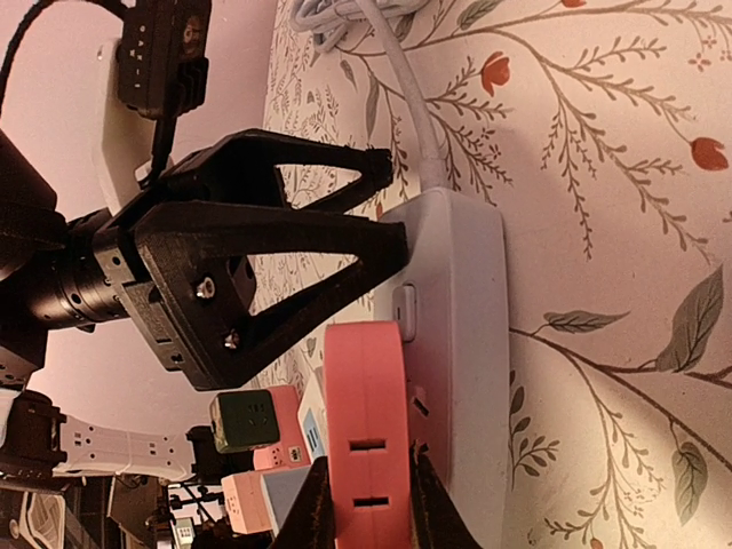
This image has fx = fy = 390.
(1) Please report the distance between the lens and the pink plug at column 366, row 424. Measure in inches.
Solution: 3.0
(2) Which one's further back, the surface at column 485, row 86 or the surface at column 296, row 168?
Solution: surface at column 296, row 168
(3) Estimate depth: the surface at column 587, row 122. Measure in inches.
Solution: 3.6
